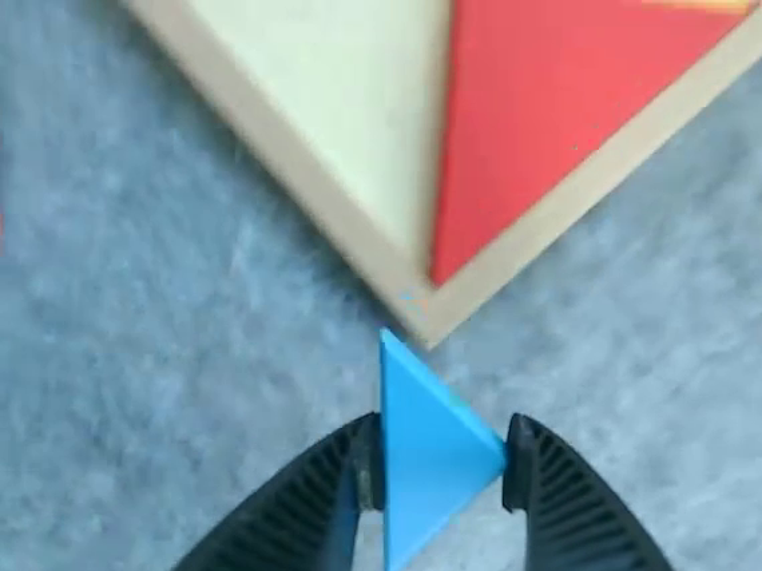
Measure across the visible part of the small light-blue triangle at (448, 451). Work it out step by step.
Real span ≈ 2.5 cm
Edge pixels: (384, 453), (504, 450)
Apparent span = √((504 - 384)² + (453 - 450)²) = 120 px
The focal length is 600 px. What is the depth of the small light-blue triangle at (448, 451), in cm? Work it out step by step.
Distance from the camera = focal length · real span / apparent span = 600 · 2.5 / 120 = 12.5 cm
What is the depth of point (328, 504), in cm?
9.8
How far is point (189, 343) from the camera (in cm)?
14.5
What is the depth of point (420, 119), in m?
0.141
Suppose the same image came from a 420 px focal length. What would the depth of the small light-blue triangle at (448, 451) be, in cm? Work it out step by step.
Distance from the camera = focal length · real span / apparent span = 420 · 2.5 / 120 = 8.8 cm
